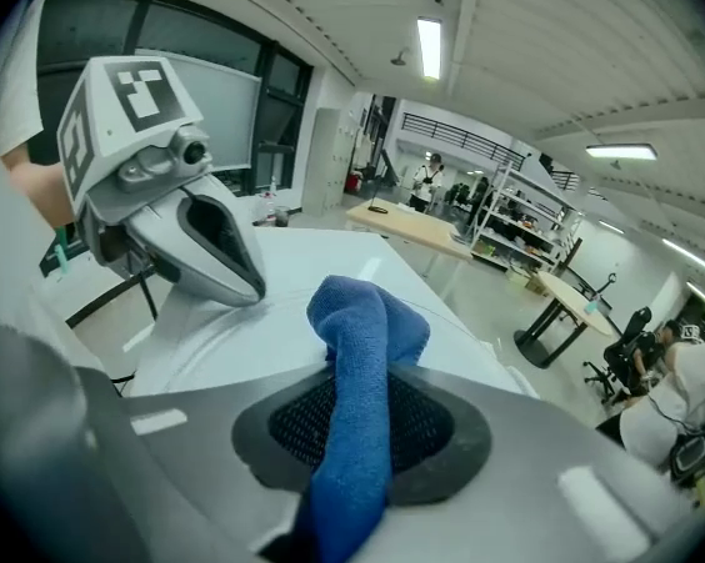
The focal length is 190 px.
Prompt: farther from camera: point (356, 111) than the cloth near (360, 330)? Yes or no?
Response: yes

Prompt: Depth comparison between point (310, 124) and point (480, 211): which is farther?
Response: point (480, 211)

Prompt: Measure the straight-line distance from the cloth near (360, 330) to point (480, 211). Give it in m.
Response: 4.20

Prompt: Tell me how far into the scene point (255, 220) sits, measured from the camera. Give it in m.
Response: 2.44

